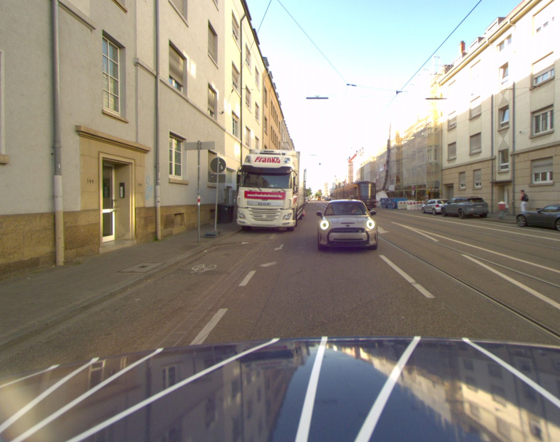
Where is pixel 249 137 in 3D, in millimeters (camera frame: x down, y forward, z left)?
(-7174, 23729, 2345)

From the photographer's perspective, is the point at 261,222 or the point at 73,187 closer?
the point at 73,187

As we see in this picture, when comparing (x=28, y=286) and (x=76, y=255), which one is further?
(x=76, y=255)

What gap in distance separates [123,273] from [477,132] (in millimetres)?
27081

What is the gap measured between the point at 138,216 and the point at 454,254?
365 inches

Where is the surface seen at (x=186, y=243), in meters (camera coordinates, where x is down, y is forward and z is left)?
(0.72, 10.11, 3.03)

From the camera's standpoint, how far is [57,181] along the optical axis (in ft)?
21.0

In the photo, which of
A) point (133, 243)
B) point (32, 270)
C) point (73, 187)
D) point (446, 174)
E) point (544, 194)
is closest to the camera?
point (32, 270)

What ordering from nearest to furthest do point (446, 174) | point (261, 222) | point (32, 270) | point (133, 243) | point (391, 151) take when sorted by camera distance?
point (32, 270), point (133, 243), point (261, 222), point (446, 174), point (391, 151)

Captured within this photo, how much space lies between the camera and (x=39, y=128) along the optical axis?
6014mm

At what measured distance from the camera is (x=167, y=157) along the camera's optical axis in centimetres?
1059

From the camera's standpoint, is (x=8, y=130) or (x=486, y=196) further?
(x=486, y=196)

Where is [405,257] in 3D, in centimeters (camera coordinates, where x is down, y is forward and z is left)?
(98, 695, -338)

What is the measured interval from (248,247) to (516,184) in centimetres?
1983

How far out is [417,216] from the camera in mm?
21834

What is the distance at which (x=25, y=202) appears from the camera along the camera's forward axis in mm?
5889

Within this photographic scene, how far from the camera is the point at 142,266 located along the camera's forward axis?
710cm

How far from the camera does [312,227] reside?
15.1 m

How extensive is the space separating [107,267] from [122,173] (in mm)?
2984

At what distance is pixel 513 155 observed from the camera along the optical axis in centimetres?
1706

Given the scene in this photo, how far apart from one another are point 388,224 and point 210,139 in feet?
35.2

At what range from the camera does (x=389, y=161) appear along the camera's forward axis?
137 ft

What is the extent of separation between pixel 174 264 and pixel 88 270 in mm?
1588
